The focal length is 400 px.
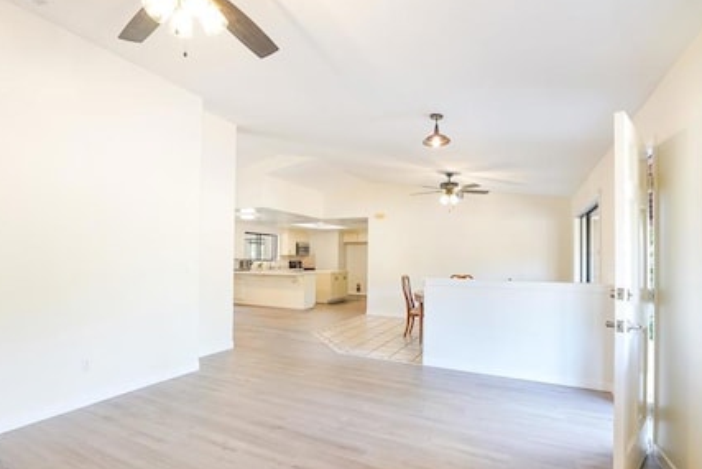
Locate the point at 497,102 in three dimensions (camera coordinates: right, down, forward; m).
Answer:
(1.20, -1.10, 3.67)

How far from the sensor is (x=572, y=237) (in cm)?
841

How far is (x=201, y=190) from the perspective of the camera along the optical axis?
484 centimetres

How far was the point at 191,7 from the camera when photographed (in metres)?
1.94

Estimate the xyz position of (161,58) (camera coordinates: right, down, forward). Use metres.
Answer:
(-1.72, -1.57, 3.52)

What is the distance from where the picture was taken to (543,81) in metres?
3.16

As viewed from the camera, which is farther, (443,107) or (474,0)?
(443,107)

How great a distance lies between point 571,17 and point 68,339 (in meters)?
4.11

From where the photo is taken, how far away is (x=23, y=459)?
2.22m

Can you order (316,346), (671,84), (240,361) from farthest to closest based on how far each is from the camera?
(316,346), (240,361), (671,84)

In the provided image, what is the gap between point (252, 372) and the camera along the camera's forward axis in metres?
4.33

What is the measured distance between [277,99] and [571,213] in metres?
6.66

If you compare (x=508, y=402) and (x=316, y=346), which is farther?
(x=316, y=346)

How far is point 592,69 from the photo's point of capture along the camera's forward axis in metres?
2.94

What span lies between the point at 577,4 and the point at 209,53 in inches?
103

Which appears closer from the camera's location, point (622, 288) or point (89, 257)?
point (622, 288)

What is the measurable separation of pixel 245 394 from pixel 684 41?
12.9ft

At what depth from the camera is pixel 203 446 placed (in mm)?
2551

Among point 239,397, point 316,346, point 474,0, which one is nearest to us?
point 474,0

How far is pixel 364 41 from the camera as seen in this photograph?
112 inches

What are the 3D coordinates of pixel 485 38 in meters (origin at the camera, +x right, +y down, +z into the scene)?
(0.79, -1.19, 2.66)

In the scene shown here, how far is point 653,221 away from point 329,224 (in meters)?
8.99

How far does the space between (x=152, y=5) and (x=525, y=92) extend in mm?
2718
